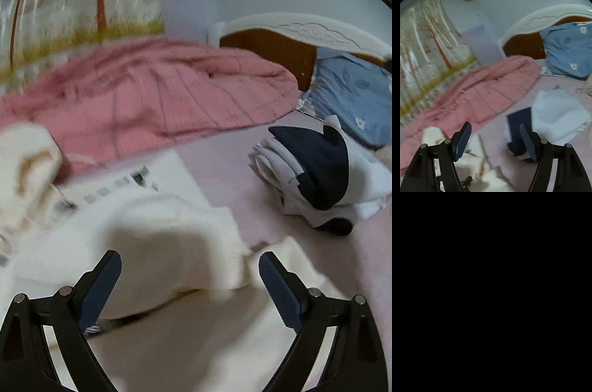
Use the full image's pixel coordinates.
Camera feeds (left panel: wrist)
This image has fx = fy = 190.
In camera coordinates, the spot at pixel (172, 104) has a depth of 355mm.
The camera sees the rumpled pink checked quilt located at (144, 99) at a depth of 323mm.
The spot at pixel (208, 48) lies at roughly 504mm from the camera.
In camera coordinates, the spot at pixel (252, 65) has a depth of 528mm.
